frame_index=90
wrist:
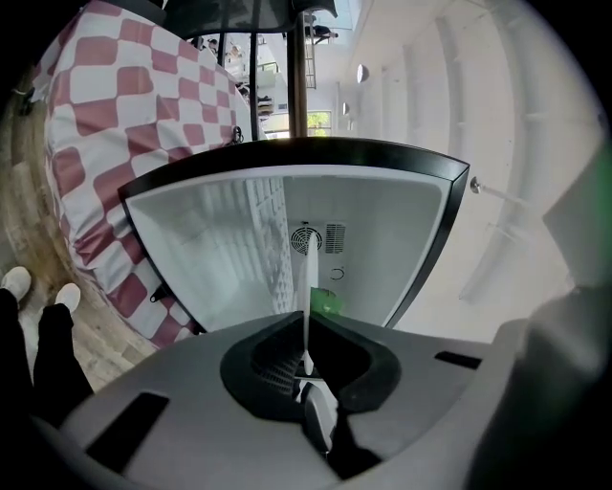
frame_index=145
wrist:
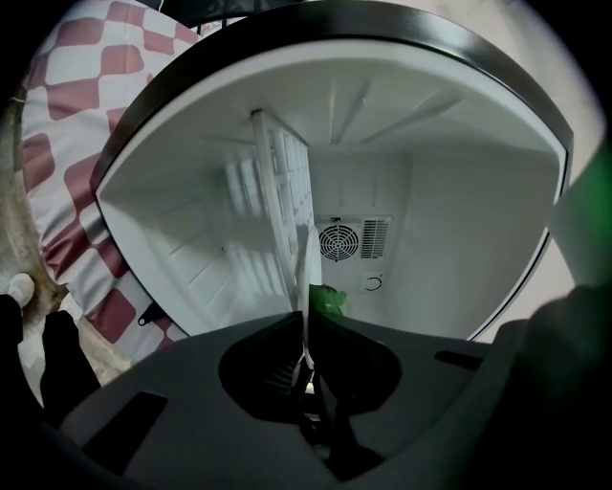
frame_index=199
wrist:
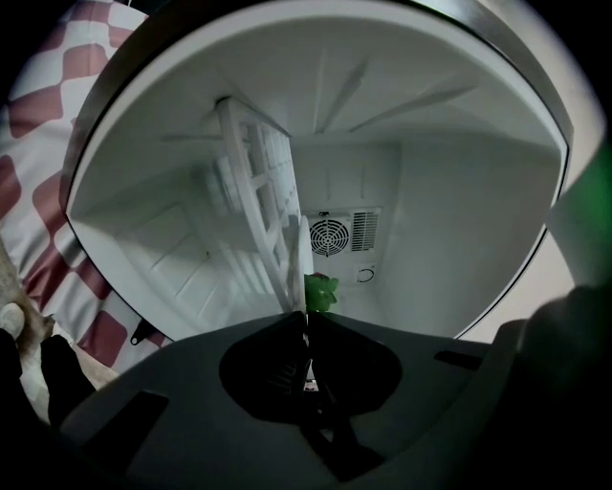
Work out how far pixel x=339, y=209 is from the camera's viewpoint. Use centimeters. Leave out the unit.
23.8

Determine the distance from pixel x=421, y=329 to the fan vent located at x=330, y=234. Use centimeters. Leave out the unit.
22.1

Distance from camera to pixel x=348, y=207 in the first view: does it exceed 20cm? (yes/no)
yes

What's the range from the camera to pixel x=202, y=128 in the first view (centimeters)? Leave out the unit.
29.5

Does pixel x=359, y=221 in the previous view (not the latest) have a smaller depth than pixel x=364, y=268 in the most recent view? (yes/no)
yes

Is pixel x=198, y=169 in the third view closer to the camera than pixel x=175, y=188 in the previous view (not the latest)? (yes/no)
no

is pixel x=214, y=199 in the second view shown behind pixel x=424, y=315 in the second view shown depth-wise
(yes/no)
yes

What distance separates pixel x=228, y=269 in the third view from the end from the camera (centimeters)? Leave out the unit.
40.8

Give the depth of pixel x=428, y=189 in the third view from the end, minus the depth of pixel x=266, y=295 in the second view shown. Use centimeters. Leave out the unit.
-27.6

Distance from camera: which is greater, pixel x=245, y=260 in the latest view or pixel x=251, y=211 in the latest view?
pixel x=245, y=260 in the latest view

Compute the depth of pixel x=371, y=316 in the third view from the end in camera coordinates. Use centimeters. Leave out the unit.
25.0

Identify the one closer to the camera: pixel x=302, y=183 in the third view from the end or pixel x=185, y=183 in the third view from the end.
pixel x=185, y=183 in the third view from the end

